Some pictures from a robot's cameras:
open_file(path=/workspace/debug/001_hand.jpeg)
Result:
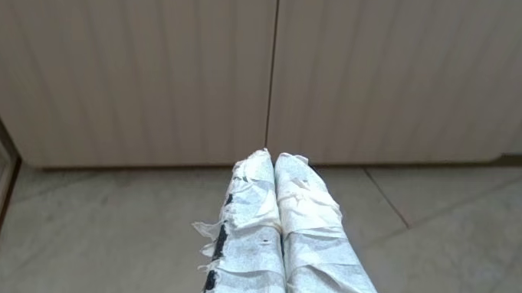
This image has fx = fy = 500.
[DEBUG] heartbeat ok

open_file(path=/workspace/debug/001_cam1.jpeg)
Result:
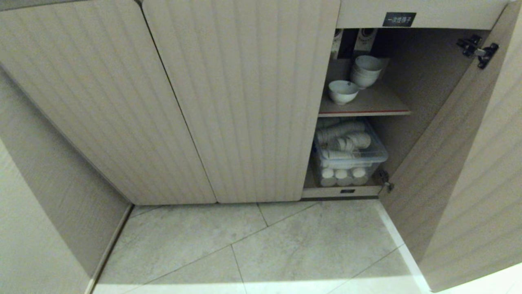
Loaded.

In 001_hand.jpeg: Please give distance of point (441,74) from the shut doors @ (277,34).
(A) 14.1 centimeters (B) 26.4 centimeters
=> (B) 26.4 centimeters
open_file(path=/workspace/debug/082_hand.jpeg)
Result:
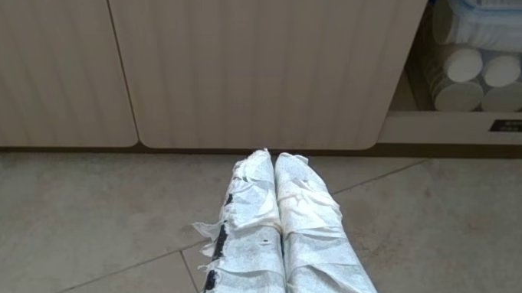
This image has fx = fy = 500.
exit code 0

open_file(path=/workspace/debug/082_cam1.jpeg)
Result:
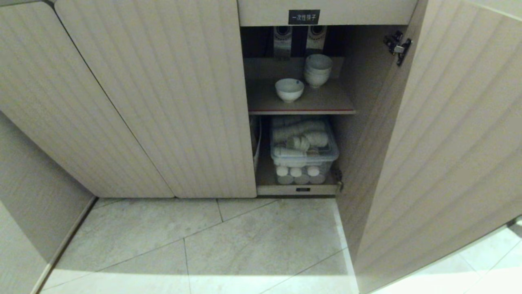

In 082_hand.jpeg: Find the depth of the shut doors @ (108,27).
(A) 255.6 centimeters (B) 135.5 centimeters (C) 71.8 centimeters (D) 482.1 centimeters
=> (C) 71.8 centimeters
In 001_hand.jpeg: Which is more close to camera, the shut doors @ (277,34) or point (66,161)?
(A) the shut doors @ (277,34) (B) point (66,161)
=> (A) the shut doors @ (277,34)
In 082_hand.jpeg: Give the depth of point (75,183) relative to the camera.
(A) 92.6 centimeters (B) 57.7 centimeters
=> (A) 92.6 centimeters
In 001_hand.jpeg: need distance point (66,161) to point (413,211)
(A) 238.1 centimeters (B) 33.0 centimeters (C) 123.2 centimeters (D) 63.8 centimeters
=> (D) 63.8 centimeters
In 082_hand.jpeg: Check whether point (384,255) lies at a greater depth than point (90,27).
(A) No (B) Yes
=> (B) Yes
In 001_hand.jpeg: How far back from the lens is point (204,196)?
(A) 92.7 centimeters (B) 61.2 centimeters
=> (A) 92.7 centimeters
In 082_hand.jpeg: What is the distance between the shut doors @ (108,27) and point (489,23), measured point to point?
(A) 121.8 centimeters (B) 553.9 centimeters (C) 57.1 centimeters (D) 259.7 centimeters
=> (C) 57.1 centimeters
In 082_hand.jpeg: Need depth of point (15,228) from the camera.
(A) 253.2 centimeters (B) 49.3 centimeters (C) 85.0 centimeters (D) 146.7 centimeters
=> (C) 85.0 centimeters
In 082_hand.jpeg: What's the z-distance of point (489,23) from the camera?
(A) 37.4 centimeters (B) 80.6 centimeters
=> (B) 80.6 centimeters
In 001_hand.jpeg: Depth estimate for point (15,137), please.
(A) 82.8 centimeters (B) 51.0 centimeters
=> (A) 82.8 centimeters
